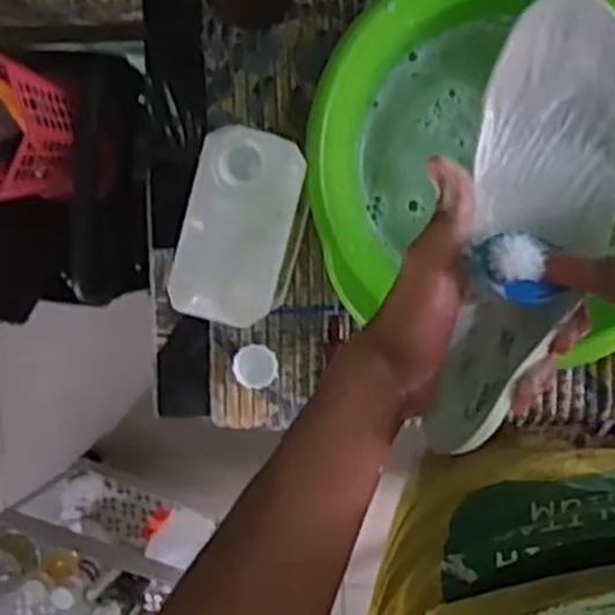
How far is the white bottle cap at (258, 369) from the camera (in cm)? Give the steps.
Edges: (231, 367), (278, 367)
True span: about 3.8 cm
Span in pixels = 278 - 231 = 47 px
Focal length: about 830 px
Depth = focal length * true span / span in pixels = 830 * 3.8 / 47 = 67.1 cm
